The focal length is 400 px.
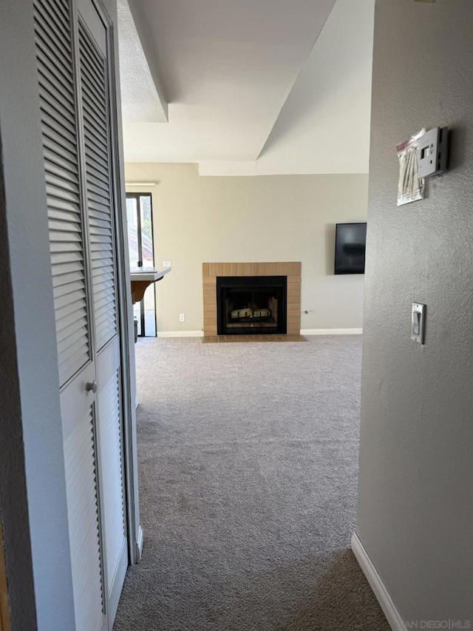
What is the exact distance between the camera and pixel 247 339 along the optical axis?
5.66m

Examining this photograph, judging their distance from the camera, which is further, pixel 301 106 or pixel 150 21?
pixel 301 106

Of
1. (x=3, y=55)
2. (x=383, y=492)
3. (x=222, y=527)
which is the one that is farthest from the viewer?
(x=222, y=527)

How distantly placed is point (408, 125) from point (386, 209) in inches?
10.4

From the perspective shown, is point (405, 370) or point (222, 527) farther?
point (222, 527)

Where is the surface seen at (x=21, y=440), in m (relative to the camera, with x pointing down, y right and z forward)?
(0.19, -0.32, 0.60)

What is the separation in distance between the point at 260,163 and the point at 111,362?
4813 millimetres

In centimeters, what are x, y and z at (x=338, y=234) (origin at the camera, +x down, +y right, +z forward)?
(-116, 146, 573)

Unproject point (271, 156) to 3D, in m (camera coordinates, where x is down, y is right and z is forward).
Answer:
(-2.16, 0.48, 5.44)

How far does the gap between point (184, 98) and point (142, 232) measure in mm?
2871

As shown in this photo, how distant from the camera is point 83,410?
1.07 m

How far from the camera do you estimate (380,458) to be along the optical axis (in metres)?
1.44

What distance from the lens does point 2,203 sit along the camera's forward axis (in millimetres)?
565

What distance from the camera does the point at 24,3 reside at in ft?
2.11

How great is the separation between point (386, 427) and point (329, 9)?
76.5 inches

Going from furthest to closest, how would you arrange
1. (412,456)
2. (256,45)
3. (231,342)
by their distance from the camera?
(231,342)
(256,45)
(412,456)

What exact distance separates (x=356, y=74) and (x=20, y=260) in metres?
3.52

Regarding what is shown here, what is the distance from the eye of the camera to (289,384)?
12.6 feet

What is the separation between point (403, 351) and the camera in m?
1.26

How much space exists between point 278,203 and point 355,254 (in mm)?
1330

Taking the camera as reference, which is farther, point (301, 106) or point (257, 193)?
point (257, 193)

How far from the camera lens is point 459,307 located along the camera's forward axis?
3.14ft

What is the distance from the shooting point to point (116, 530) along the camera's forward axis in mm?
1442
